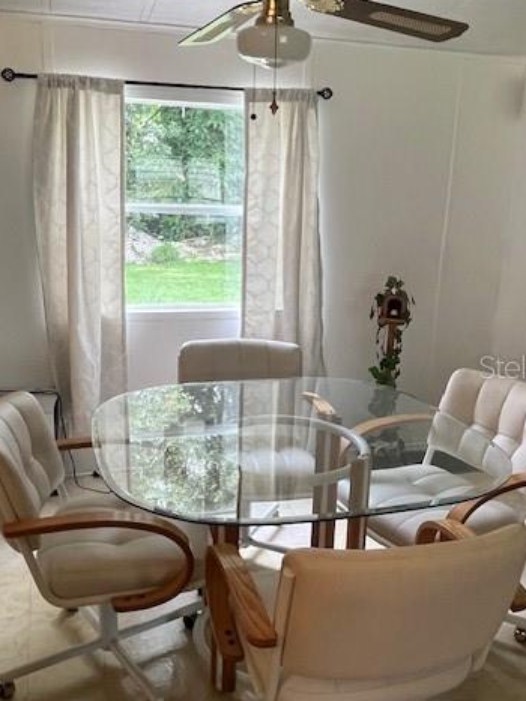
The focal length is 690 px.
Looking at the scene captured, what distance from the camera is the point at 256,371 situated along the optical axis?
10.5 ft

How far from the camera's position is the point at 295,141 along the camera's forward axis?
3.65 meters

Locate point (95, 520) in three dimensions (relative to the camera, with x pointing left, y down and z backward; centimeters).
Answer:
(46, 47, -189)

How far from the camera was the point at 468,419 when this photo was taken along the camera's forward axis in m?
2.74

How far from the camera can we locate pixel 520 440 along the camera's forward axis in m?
2.48

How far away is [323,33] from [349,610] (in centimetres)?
317

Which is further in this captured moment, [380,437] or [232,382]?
[232,382]

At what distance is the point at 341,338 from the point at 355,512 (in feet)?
7.18

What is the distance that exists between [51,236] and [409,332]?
7.00ft

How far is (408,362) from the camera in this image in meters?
4.25

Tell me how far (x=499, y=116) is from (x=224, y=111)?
1609mm

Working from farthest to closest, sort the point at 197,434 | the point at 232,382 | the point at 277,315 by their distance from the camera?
the point at 277,315, the point at 232,382, the point at 197,434

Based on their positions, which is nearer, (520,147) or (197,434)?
(197,434)

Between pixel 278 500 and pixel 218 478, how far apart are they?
0.20 metres

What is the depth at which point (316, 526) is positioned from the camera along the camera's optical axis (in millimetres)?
2495

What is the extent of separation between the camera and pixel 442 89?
393cm

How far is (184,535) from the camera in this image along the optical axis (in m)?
1.98

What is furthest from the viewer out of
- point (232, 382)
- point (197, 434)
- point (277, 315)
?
point (277, 315)

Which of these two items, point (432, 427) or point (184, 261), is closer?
point (432, 427)

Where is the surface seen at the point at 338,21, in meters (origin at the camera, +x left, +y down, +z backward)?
(-0.37, -1.61, -3.44)

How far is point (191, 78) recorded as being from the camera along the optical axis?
357cm

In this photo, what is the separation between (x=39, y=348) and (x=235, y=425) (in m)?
1.49

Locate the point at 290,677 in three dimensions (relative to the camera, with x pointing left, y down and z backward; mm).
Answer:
(-59, 693, -1451)
